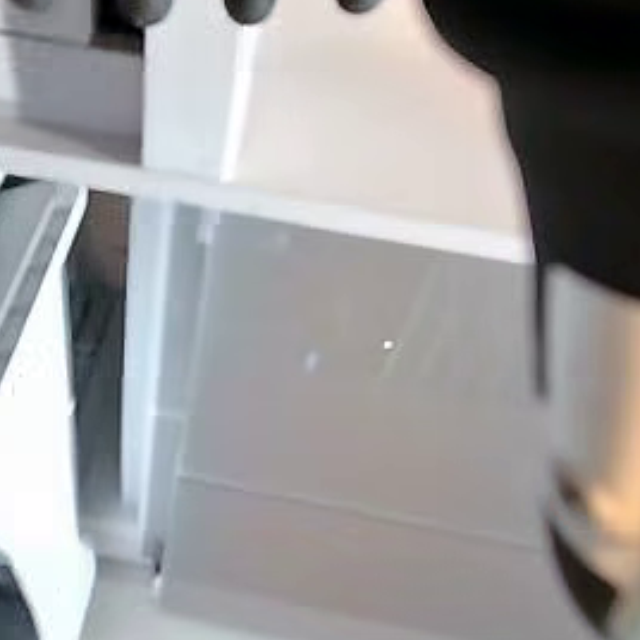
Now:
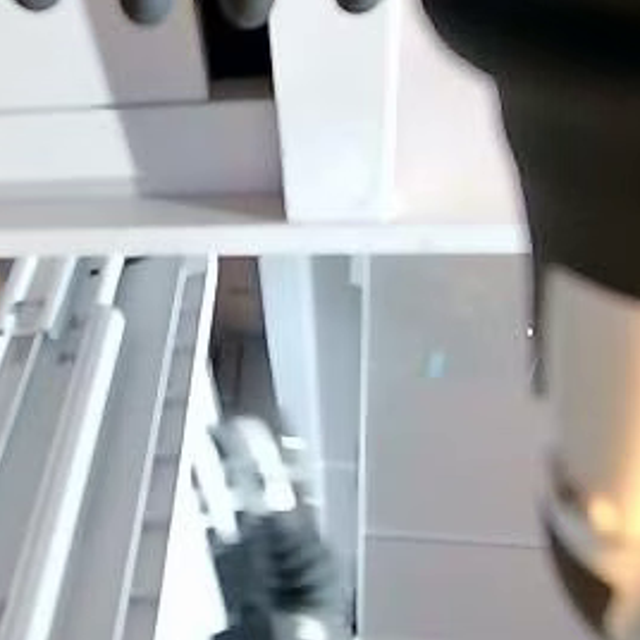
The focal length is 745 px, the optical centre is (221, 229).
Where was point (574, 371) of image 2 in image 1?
on the gripper
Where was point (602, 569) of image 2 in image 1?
on the gripper
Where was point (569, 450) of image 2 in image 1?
on the gripper
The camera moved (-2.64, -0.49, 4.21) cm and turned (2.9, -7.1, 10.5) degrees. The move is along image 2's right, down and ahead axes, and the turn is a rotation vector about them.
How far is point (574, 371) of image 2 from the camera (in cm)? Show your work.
Same point in image 1: it moves with the camera, so can't triangulate
Depth ≈ 7.2 cm
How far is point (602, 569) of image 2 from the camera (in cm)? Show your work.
Same point in image 1: it moves with the camera, so can't triangulate
Depth ≈ 8.4 cm
